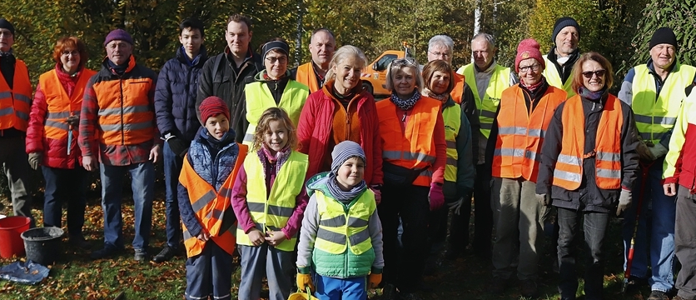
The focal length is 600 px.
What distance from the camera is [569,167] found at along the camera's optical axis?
464 centimetres

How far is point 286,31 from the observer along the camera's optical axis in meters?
8.82

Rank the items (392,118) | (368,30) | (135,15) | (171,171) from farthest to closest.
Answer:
1. (368,30)
2. (135,15)
3. (171,171)
4. (392,118)

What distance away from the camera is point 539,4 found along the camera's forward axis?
16.0 m

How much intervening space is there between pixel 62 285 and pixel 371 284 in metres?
3.05

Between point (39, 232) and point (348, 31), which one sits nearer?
point (39, 232)

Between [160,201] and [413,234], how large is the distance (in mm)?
5112

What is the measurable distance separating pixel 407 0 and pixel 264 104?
1988 cm

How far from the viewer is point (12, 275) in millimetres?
5560

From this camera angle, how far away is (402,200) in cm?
489

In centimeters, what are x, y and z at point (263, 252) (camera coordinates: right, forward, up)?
(-61, 439, -74)

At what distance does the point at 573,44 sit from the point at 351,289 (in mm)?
3218

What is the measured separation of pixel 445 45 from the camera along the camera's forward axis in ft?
18.9

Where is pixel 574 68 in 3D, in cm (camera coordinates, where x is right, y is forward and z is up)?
(180, 478, 65)

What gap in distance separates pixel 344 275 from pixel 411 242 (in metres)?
1.11

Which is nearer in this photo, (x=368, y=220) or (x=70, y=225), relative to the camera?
(x=368, y=220)

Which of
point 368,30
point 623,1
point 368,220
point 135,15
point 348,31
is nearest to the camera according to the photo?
point 368,220

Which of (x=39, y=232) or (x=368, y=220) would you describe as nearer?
(x=368, y=220)

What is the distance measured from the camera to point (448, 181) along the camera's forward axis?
510cm

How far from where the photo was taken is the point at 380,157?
4.60 metres

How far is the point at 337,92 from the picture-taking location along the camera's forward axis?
453 cm

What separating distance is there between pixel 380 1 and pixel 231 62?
65.2 ft

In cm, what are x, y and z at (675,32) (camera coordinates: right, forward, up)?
(316, 576, 113)
